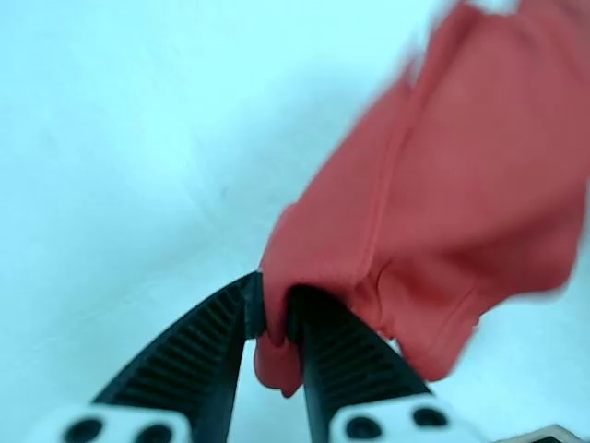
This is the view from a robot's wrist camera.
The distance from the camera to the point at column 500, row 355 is 27.2 cm.
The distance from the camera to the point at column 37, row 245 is 37.0 cm.
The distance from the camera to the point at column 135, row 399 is 8.0 cm.
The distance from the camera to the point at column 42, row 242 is 36.9 cm.
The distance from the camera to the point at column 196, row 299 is 33.0 cm.
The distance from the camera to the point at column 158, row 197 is 33.6 cm.
